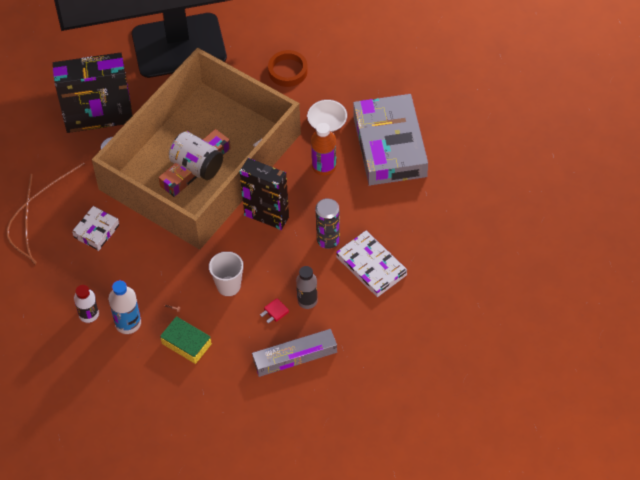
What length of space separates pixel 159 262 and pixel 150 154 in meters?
0.305

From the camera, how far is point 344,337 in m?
3.637

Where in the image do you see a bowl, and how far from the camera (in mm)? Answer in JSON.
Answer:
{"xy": [327, 114], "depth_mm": 3971}

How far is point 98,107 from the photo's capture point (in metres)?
3.899

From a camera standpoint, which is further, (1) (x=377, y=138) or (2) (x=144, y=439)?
(1) (x=377, y=138)

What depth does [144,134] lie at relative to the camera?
390.6 cm

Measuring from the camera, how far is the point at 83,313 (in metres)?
3.638

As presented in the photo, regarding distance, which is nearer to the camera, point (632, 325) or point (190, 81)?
point (632, 325)

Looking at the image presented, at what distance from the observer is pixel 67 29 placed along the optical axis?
12.981 feet

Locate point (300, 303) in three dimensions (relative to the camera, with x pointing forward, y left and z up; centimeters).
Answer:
(367.1, 4.4, -14.2)

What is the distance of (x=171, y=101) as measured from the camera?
3941mm

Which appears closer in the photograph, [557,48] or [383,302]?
[383,302]

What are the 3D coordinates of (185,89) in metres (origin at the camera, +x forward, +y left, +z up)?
(3.973, 0.325, 0.364)

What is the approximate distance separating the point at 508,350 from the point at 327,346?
1.308 ft

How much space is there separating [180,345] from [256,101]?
0.676 metres

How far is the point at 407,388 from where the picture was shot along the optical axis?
3.564 metres

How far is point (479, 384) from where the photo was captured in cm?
356.6

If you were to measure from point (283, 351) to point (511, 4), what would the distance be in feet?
3.813
